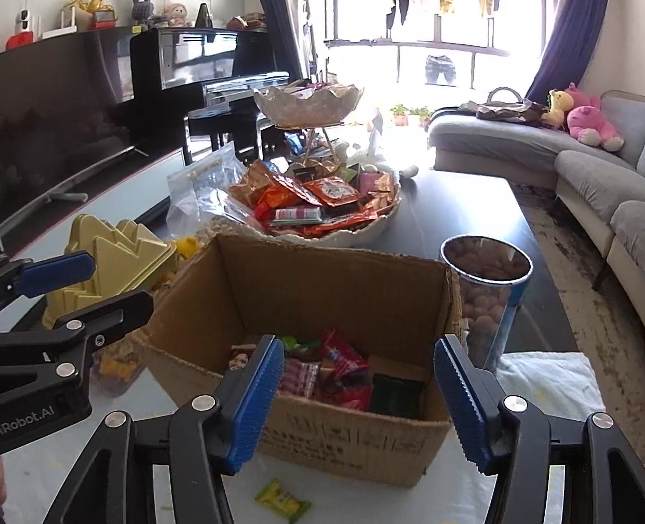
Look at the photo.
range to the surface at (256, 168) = 0.534 meters
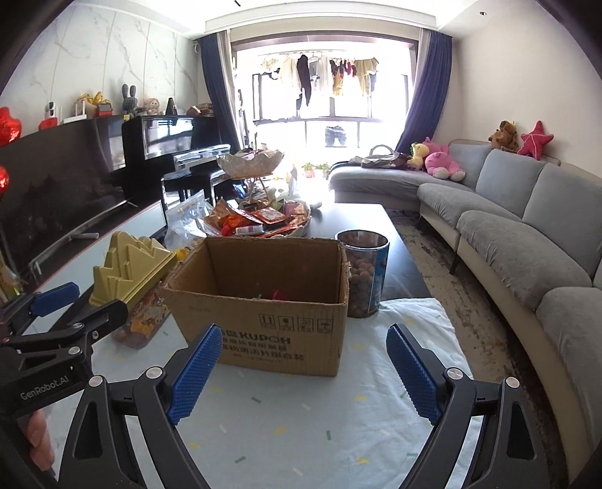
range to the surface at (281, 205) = 0.643 meters
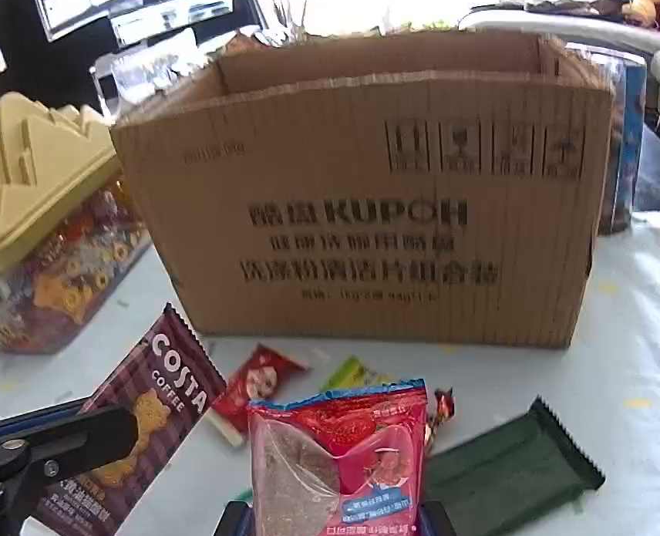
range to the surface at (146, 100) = 0.250 meters
